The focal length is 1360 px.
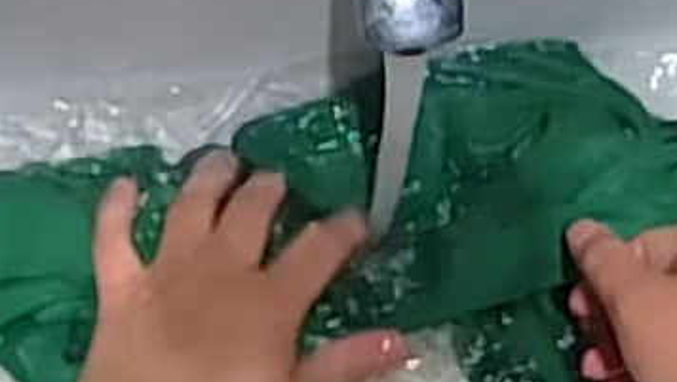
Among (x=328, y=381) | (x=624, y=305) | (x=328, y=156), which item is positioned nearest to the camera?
(x=624, y=305)

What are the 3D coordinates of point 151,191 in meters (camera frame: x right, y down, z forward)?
(-0.078, 0.000, 0.580)

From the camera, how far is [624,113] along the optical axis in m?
0.590

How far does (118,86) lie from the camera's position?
1.980 feet

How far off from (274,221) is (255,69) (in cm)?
7.1

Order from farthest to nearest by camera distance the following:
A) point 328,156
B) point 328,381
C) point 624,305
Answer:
1. point 328,156
2. point 328,381
3. point 624,305

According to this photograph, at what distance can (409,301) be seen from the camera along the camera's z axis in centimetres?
58.4

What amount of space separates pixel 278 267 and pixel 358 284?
0.056m

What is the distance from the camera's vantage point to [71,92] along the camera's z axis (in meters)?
0.602

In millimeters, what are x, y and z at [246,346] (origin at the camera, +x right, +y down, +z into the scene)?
(-34, 58, 515)

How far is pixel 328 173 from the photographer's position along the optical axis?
58.0 centimetres

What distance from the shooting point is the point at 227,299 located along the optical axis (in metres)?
0.532

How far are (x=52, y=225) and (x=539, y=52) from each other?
0.219 metres

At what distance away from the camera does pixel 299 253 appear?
55.2 cm

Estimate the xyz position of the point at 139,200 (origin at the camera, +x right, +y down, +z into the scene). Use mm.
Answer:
(-82, 4, 576)

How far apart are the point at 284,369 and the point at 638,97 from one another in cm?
20.9

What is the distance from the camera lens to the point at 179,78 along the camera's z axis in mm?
605

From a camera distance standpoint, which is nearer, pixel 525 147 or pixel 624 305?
pixel 624 305

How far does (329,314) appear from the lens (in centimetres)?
59.5

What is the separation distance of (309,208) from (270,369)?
9.3cm

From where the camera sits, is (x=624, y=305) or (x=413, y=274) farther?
(x=413, y=274)

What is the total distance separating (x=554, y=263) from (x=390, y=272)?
75 millimetres

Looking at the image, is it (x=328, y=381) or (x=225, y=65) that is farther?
(x=225, y=65)
